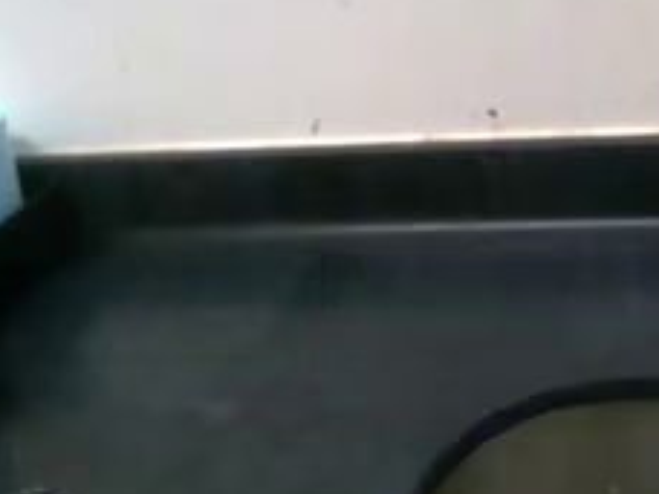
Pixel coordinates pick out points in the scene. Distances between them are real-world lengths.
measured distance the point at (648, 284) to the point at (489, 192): 10.8 cm
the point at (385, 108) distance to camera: 50.5 cm
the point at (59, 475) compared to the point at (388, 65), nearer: The point at (59, 475)
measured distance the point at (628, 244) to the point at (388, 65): 15.4 cm
